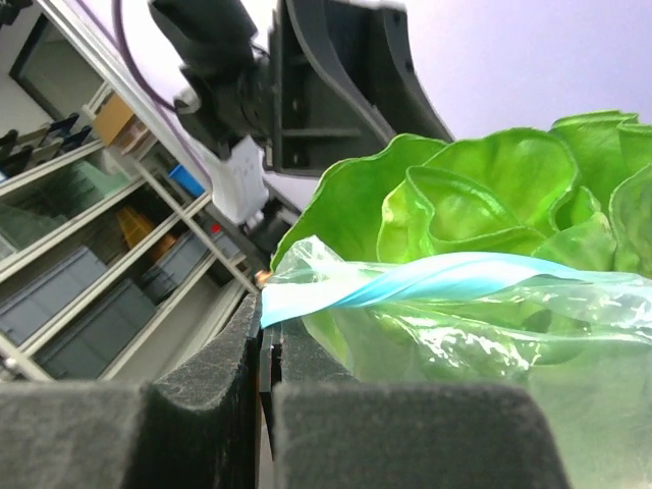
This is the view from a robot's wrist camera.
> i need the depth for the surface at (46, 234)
2.019 m
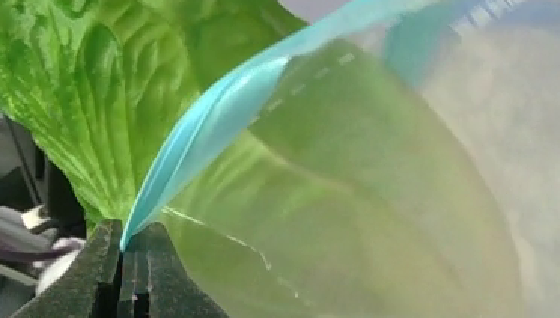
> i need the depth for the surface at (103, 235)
0.124 m
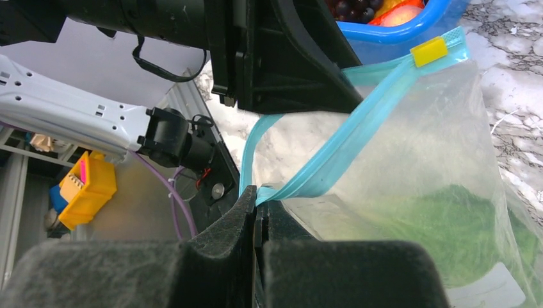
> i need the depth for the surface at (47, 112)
0.361 m
